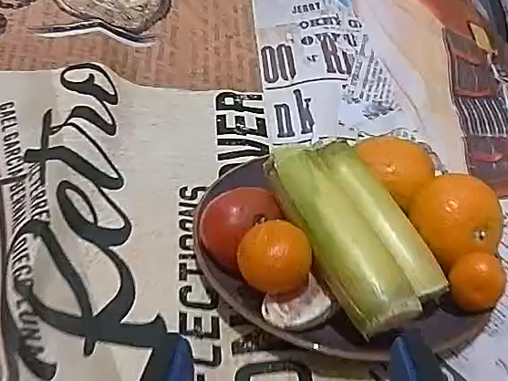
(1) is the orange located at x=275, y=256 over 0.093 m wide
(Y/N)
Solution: N
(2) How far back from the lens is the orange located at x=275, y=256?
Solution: 27.1 cm
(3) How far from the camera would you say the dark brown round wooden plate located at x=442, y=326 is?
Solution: 30.2 cm
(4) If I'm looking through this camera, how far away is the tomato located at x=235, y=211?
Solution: 30.1 cm
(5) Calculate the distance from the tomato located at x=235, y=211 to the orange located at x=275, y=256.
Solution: 4.3 cm
